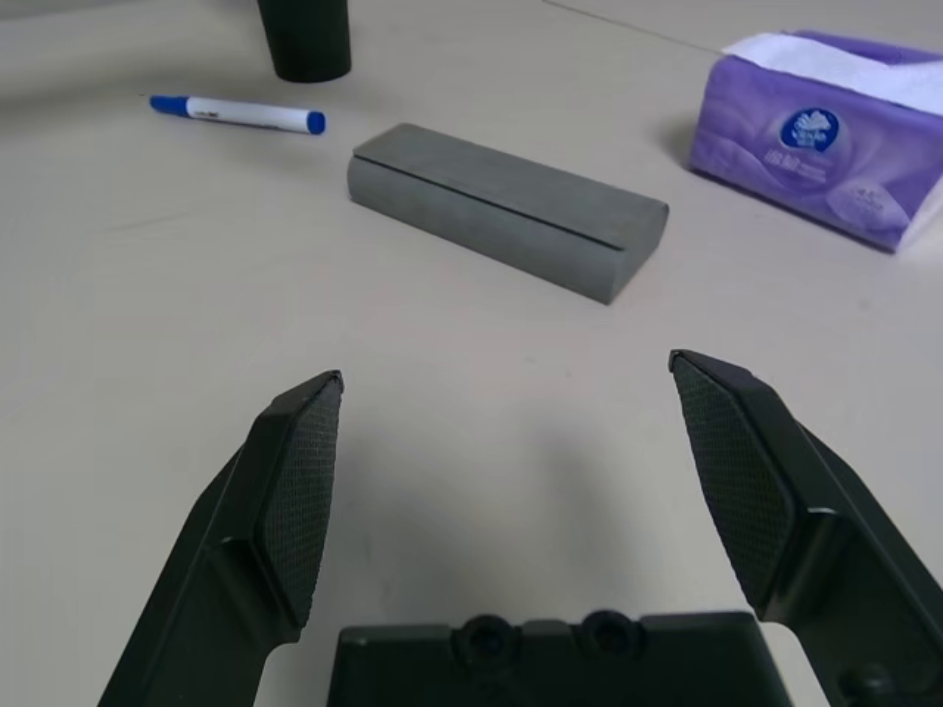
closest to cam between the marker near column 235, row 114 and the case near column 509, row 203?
The case

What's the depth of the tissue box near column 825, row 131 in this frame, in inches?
About 11.0 in

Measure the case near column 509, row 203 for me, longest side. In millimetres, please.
About 162 mm

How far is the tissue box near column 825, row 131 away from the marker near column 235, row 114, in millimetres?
About 357 mm

